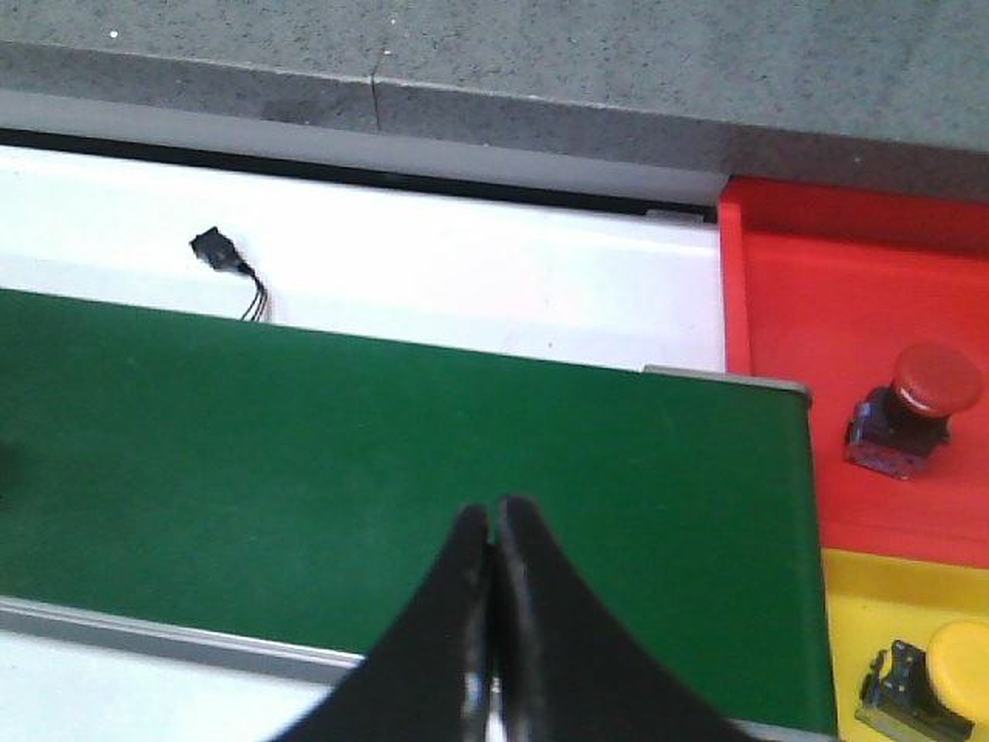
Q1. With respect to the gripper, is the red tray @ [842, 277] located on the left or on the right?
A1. Right

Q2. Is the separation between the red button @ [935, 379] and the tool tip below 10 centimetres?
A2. No

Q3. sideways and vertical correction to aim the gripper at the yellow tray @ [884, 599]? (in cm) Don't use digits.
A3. Right nineteen centimetres, then down seventeen centimetres

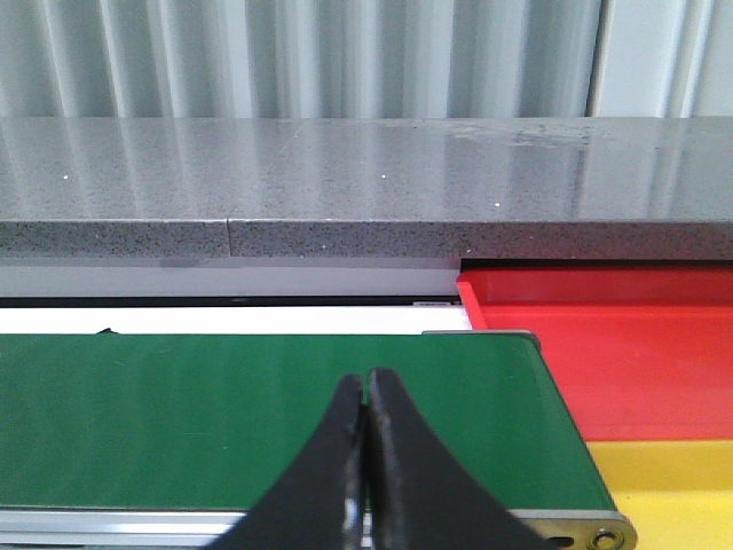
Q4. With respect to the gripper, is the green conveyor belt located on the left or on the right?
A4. Left

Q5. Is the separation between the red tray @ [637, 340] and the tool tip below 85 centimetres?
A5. Yes

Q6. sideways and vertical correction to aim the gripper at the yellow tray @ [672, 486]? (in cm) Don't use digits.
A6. Right eighteen centimetres, then down seventeen centimetres

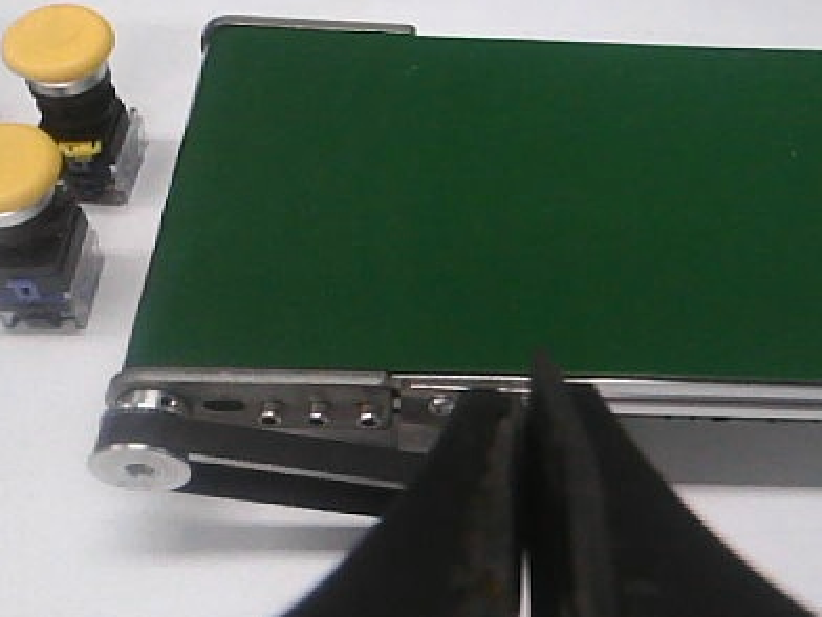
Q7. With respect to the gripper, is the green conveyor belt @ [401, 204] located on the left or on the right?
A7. Left

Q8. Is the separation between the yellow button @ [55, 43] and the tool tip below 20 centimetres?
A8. No

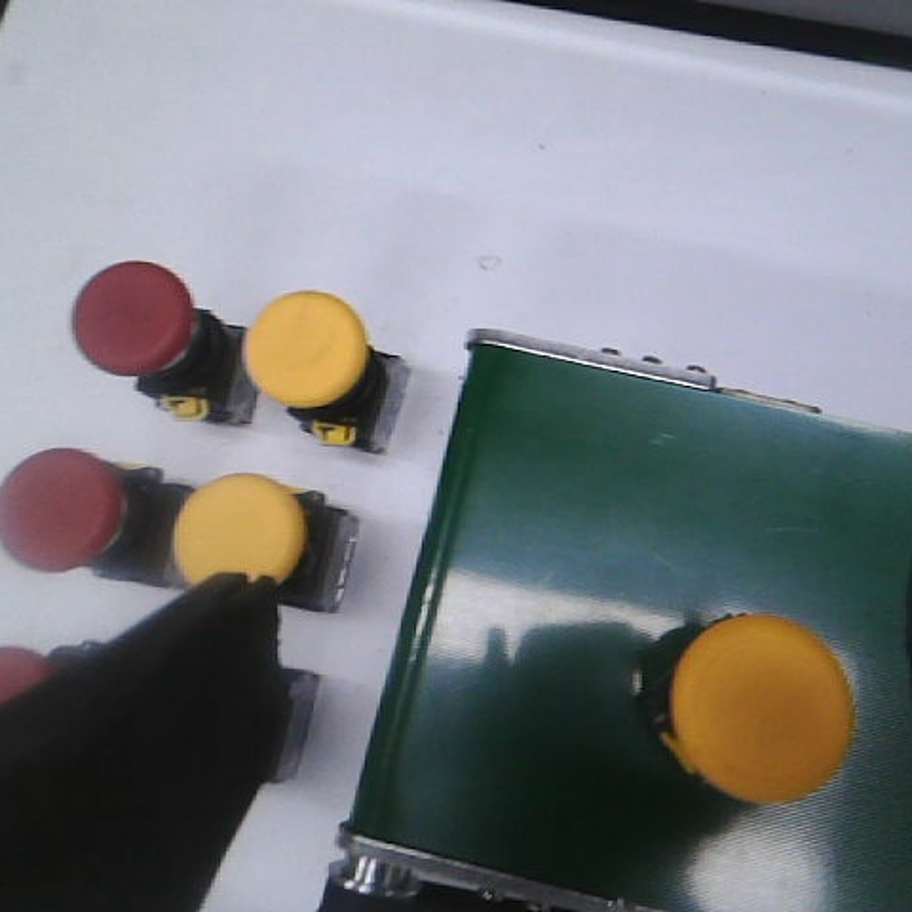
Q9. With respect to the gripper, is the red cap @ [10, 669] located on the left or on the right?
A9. Left

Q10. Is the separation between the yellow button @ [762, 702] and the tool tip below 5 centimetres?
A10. No

